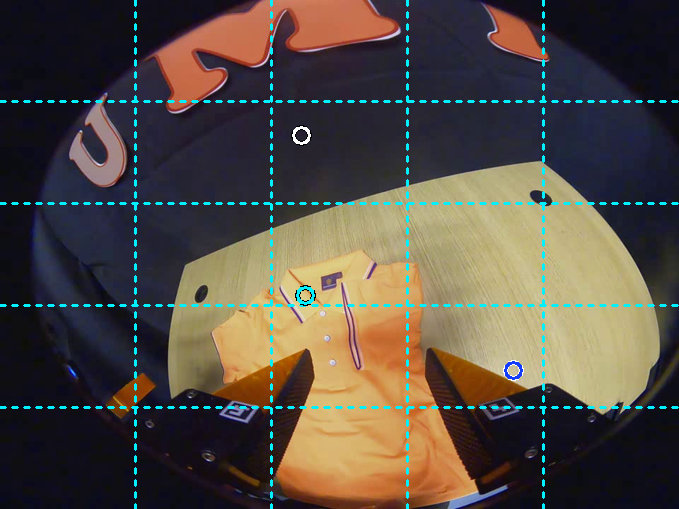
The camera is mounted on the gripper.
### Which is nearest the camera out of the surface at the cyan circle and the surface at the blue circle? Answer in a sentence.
It's the surface at the blue circle.

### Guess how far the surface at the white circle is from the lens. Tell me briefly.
Maybe 322 mm.

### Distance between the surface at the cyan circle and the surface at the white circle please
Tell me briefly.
roughly 306 mm

